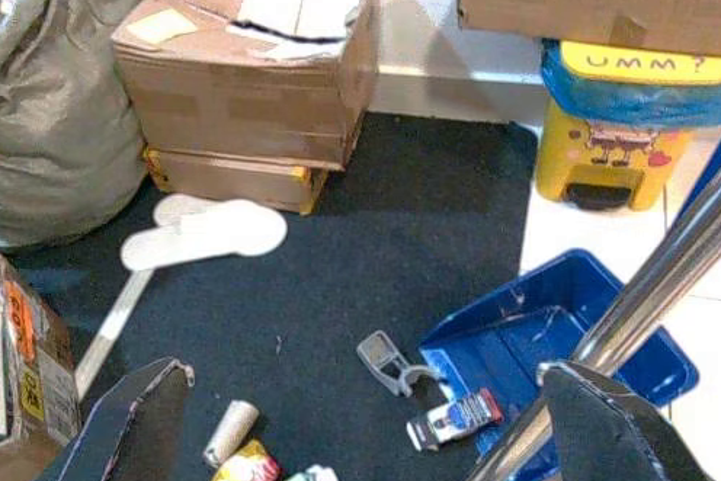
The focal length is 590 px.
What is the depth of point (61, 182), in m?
0.942
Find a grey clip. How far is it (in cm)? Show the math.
Pixel: (378, 352)
Edge pixels: (382, 384), (404, 356)
Apparent span = sqrt((404 - 382)**2 + (384 - 356)**2) = 36 px
Real span ~ 5.3 cm
Depth = focal length * real span / apparent span = 590 * 5.3 / 36 = 86.9 cm
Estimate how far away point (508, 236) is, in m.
0.992
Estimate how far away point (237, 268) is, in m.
1.011
